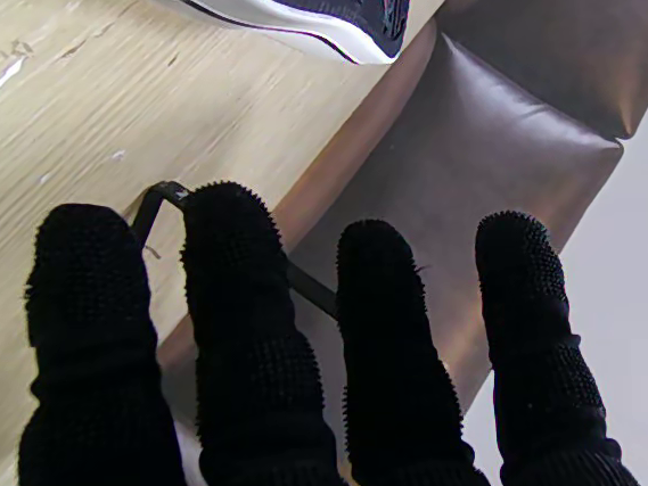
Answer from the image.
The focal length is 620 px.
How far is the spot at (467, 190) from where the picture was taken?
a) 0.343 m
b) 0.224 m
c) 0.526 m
c
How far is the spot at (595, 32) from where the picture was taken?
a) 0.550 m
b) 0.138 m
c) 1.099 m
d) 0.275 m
a
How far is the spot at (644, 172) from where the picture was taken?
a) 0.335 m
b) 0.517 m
b
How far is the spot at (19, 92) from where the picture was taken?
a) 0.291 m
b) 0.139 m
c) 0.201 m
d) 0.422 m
c
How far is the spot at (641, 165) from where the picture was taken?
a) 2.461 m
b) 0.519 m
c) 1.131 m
b
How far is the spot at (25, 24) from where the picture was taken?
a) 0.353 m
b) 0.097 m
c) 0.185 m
c
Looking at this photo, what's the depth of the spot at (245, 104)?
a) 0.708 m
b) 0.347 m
b
